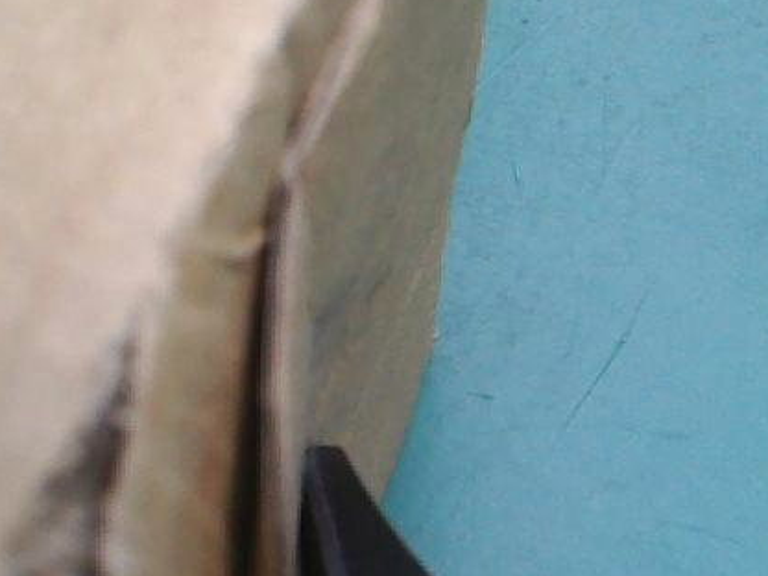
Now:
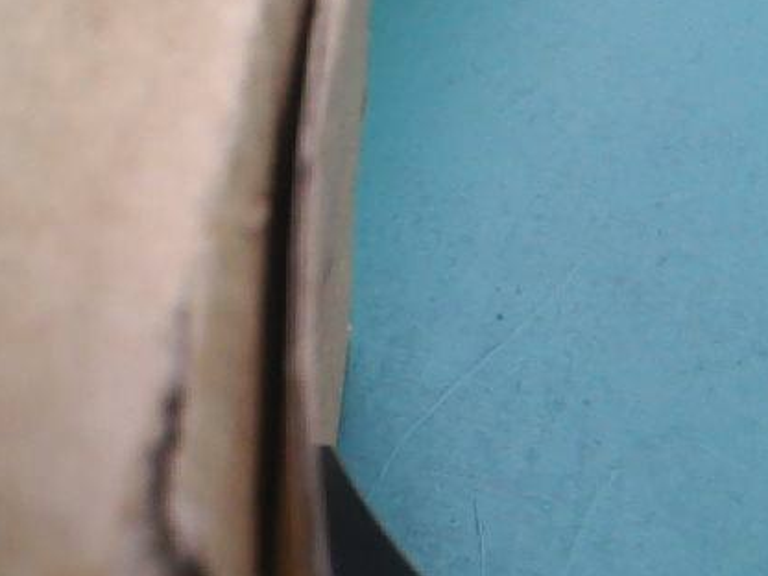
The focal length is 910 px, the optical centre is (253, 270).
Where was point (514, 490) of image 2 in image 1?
[556, 138]
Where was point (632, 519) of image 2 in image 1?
[665, 149]
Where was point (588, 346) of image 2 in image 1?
[614, 20]
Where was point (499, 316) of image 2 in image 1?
[532, 6]
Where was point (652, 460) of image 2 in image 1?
[680, 102]
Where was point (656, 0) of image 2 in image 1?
out of view
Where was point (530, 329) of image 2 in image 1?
[561, 13]
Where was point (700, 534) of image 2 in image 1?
[727, 153]
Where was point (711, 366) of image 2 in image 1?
[727, 24]
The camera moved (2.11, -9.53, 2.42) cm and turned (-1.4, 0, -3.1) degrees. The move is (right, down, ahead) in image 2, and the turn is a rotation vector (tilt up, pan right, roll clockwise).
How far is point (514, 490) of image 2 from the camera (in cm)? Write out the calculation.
In image 1: (556, 138)
Lens distortion: small
With the camera's turn undone = (556, 138) rotated by (1.4, 0, 3.1) degrees = (564, 132)
Disparity in y = 132 − 490 = -358 px
Pixels from centre = 132 − 270 = -138 px
Depth = (focal length × move down − pixels from centre × move ahead) / disparity = (910 × (-9.53) − (-138) × 2.42) / (-358) = (-8672.3 − (-333.96)) / (-358) = -8338.34 / (-358) = 23.3 cm
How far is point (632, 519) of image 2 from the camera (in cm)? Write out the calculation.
In image 1: (665, 149)
Lens distortion: small
With the camera's turn undone = (665, 149) rotated by (1.4, 0, 3.1) degrees = (673, 149)
Disparity in y = 149 − 519 = -370 px
Pixels from centre = 149 − 270 = -121 px
Depth = (focal length × move down − pixels from centre × move ahead) / disparity = (910 × (-9.53) − (-121) × 2.42) / (-370) = (-8672.3 − (-292.82)) / (-370) = -8379.48 / (-370) = 22.6 cm
